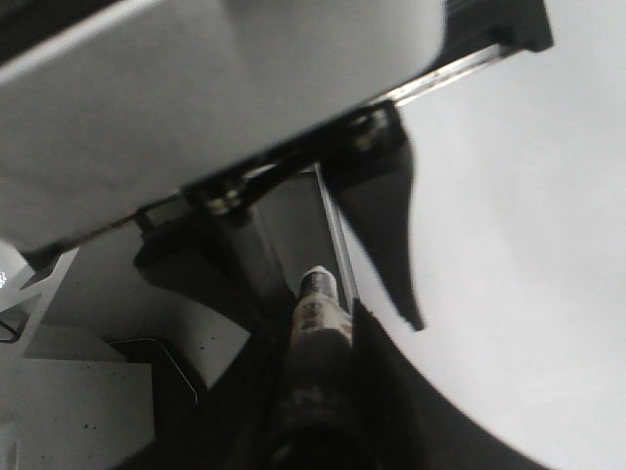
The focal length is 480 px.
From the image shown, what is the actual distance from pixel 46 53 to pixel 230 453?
5.2 centimetres

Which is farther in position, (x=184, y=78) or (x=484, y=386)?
(x=484, y=386)

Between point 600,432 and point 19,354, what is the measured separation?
0.551m

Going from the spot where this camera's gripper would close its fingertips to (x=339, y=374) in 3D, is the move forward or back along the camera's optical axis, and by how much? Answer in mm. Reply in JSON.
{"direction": "back", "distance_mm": 31}

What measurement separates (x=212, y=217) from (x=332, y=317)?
0.040 meters

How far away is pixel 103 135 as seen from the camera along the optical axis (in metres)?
0.059

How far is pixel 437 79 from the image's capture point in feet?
0.437

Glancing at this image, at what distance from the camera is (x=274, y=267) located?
0.478ft

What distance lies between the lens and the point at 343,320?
0.111 m

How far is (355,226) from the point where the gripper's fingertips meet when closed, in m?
0.038

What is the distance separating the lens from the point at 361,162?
0.123 m

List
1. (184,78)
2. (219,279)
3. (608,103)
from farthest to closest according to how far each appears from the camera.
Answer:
(608,103), (219,279), (184,78)

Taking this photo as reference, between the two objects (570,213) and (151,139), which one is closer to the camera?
(151,139)

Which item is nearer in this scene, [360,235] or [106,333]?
[360,235]

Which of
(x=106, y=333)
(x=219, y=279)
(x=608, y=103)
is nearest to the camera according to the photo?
(x=219, y=279)

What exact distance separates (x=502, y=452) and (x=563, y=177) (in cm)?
35.1

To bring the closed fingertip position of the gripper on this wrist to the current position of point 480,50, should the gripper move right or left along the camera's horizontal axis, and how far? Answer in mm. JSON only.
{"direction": "right", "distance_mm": 41}

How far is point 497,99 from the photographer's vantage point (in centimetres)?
41.4

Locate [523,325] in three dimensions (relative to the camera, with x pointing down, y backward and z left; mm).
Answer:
(77, -369, -162)

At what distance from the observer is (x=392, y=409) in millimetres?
73

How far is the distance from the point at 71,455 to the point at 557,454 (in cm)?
54.9

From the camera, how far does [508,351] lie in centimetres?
37.4

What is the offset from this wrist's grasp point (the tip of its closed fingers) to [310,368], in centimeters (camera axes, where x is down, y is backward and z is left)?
(-0.6, 2.9, 0.3)

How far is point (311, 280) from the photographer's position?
164 mm

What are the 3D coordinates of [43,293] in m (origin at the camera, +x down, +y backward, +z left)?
(0.070, -0.487, 0.267)

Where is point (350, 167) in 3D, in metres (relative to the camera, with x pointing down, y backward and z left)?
(-0.014, -0.123, -0.010)

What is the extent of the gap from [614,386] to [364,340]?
303mm
